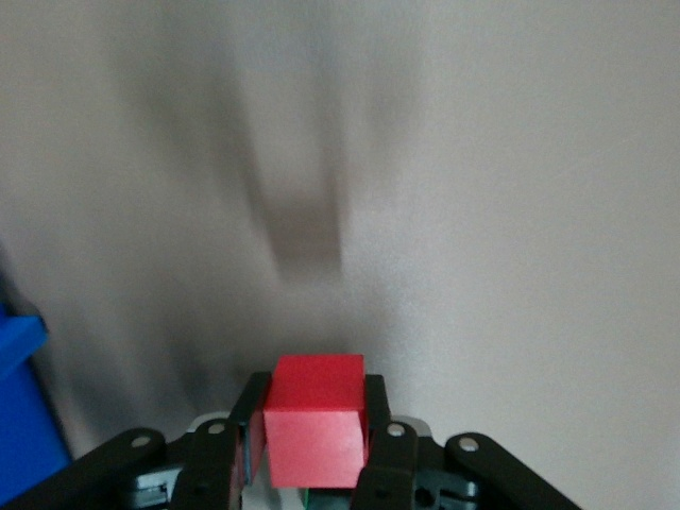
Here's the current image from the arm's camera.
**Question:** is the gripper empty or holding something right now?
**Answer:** It's holding something between its fingers.

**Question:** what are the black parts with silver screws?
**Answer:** They're the robot gripper's fingers and linkages.

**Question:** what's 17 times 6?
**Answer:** 17 times 6 is 102.

**Question:** How far does the camera sit from point x=464, y=27?
**Answer:** Somewhere near 18.1 centimetres.

**Question:** Guess how far the red cube seen at x=313, y=421 is from the lens.
**Answer:** The depth is 13.6 centimetres.

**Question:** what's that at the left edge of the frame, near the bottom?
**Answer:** It's a blue object with a raised rim, only partly in view, possibly a bin.

**Question:** Find the depth of point x=425, y=312.
**Answer:** About 24.4 centimetres from the camera.

